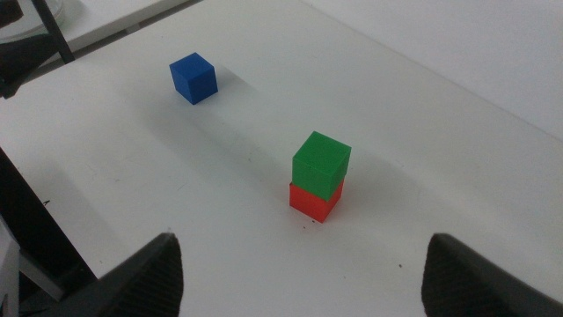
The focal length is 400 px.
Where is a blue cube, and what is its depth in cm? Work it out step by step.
Pixel: (193, 77)
Endpoints: (184, 57), (204, 98)
Apparent span = √((204 − 184)² + (98 − 57)²) = 46 px
Physical span ≈ 7.0 cm
Distance from the camera = focal length × physical span / apparent span = 400 × 7.0 / 46 = 60.9 cm
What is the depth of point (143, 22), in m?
0.833
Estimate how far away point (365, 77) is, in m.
0.697
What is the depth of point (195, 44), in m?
0.742
